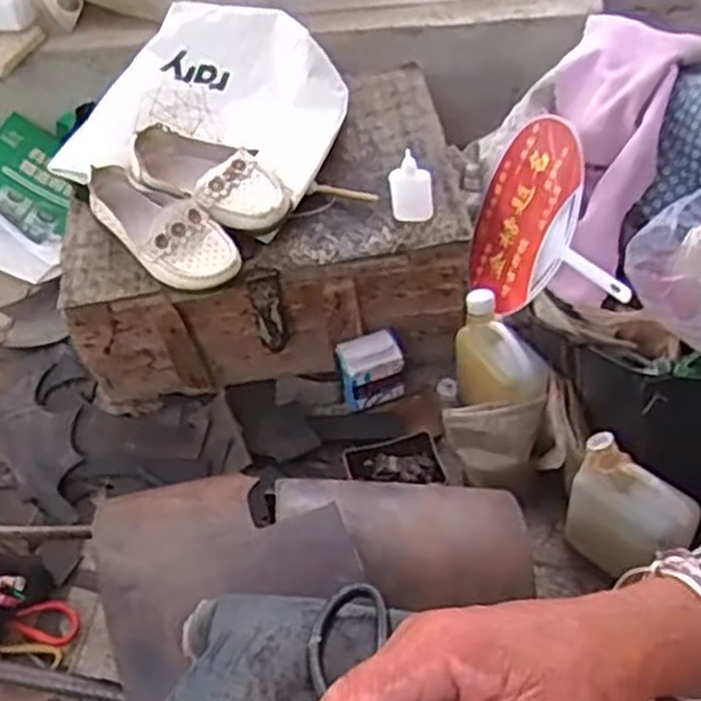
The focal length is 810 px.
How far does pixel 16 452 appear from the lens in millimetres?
1021

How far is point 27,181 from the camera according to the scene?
1.25 m

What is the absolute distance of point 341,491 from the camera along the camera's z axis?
783mm

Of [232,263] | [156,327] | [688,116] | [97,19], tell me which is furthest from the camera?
[97,19]

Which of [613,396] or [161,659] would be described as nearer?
[161,659]

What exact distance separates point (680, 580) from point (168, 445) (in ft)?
2.58

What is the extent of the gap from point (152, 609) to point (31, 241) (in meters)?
0.72

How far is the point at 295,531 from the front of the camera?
72.3 cm

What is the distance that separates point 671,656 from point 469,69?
0.91 meters

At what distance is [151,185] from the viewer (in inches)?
36.40

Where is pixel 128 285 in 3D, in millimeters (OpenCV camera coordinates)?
(-253, -74, 910)

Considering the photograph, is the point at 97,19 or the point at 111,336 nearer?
the point at 111,336

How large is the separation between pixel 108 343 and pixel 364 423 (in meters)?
0.33

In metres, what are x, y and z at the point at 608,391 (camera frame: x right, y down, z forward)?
(0.241, 0.039, 0.786)

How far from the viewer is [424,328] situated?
0.99 m

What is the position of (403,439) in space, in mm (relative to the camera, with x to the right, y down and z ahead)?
(60, 103, 947)

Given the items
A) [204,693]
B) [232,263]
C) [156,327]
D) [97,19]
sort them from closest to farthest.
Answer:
[204,693] → [232,263] → [156,327] → [97,19]

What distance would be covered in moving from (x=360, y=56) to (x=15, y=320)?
24.46 inches

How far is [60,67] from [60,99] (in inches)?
2.43

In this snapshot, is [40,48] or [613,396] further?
[40,48]

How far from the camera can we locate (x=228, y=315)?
954mm

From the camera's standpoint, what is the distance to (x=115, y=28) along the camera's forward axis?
1165mm

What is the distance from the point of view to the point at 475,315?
0.89 metres
